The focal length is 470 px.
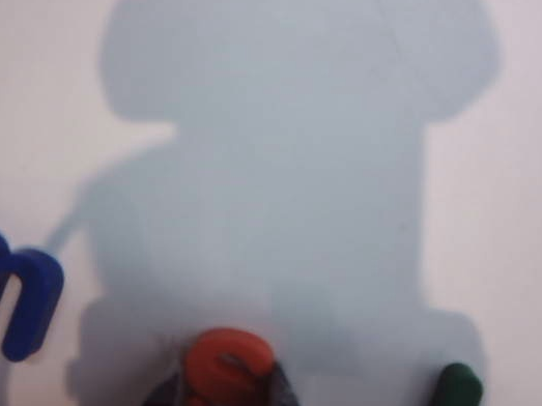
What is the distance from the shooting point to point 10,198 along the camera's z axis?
0.101 meters

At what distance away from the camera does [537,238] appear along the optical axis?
0.095 metres

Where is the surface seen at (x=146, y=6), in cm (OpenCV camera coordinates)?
(-2.5, -4.0, 9.5)

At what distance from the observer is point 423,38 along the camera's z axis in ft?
0.303

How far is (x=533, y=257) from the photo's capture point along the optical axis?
95 mm

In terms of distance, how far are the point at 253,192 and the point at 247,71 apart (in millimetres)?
25

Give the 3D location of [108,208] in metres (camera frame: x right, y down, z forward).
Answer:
(-0.034, 0.001, 0.100)

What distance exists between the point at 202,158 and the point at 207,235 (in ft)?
0.053

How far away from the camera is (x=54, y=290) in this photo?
0.327 feet

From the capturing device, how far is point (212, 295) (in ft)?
0.329

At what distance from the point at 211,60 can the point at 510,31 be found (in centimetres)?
5.9

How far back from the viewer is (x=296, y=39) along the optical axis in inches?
3.70

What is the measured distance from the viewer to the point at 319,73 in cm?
9.4
